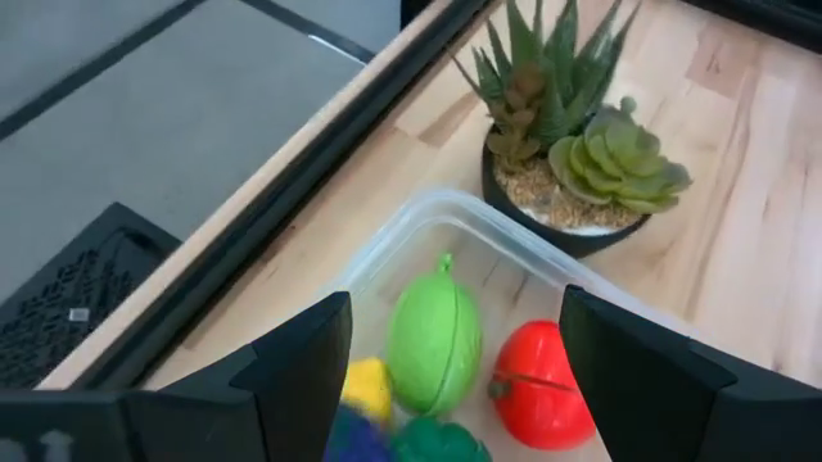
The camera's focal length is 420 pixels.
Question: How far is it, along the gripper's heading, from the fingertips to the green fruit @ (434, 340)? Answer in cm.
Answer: 6.8 centimeters

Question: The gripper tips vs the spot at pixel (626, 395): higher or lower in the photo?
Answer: higher

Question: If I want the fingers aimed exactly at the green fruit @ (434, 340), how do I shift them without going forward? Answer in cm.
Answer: 0.1 centimeters left, 5.6 centimeters down

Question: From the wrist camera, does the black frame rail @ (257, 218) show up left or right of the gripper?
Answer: left

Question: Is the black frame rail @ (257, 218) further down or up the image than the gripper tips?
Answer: up

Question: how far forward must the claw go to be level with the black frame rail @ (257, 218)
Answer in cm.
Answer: 14.2 centimeters

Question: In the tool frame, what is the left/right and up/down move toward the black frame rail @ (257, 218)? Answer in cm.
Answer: 10.6 centimeters left, 2.1 centimeters down

